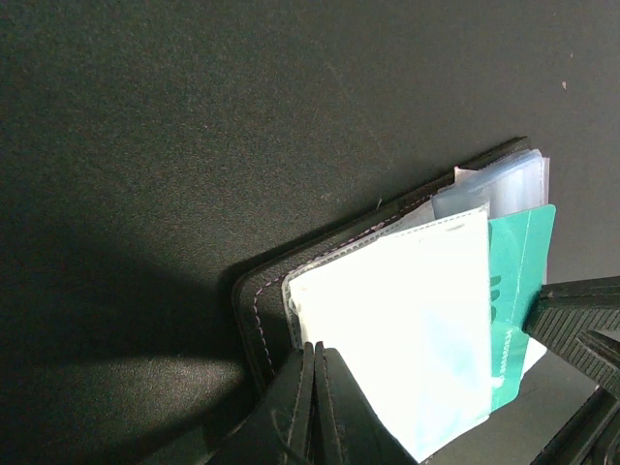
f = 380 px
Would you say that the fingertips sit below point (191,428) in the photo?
no
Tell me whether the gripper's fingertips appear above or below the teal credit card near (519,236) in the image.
below
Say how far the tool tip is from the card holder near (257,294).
25 millimetres
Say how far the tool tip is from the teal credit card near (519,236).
76 millimetres
